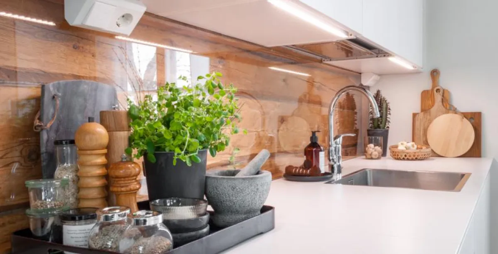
Prompt: What's the distance between the spot at pixel (x=110, y=98) and the stone mortar at (x=236, y=195) in centimetres? No need to be exact. Tell me briefly.
Response: Best guess: 37 centimeters.

Prompt: Between the ribbed glass bowl at (x=179, y=207) and the wooden bowl at (x=409, y=154), which is at greater depth? Tell me briefly.
Response: Farther: the wooden bowl

Prompt: Give me the range from the camera to the stone mortar. Use centimetres. No need to be exact. Tell me briefly.
Response: That's 146 centimeters.

Prompt: Has the glass storage jar at (x=67, y=169) got more than 270 centimeters of space between it and the camera? Reply YES or NO.
Response: NO

Prompt: Along the viewing direction, how far away is the black plant pot at (x=174, y=176) in centimetres? No need to be exact. Tell me briefly.
Response: I'd say 142 centimeters.

Prompt: How far into the scene is the spot at pixel (x=63, y=104), counting from the camera in centimetres? No need to be exact. Tell me briefly.
Response: Roughly 143 centimeters from the viewpoint.

Prompt: the camera and the spot at pixel (x=42, y=127) more than 190 centimeters apart? Reply YES or NO.
Response: NO

Prompt: Checking: how far is the wooden pepper grinder at (x=115, y=140) from my camera right now in centimetres? No need to be exact. Tell me briefly.
Response: It's about 140 centimeters away.

